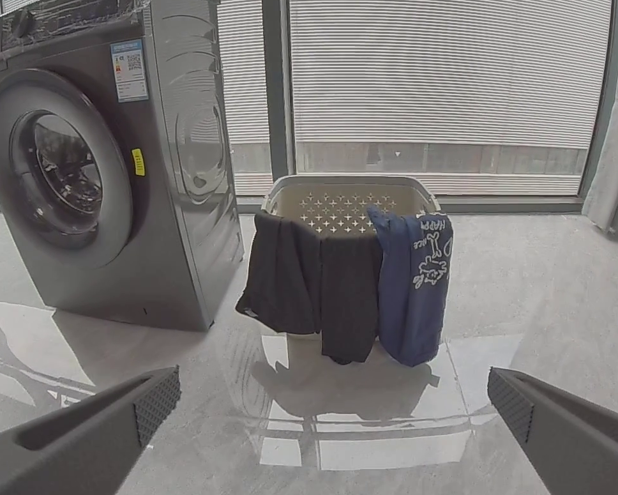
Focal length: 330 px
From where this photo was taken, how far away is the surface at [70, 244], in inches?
I'd estimate 30 inches.
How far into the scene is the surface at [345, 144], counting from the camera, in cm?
135 centimeters from the camera.
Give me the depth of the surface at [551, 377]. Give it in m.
About 0.66 meters.
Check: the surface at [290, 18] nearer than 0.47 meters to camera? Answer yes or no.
No.
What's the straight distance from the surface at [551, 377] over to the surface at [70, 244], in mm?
approx 1226 millimeters
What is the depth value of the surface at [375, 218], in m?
About 0.63 meters.
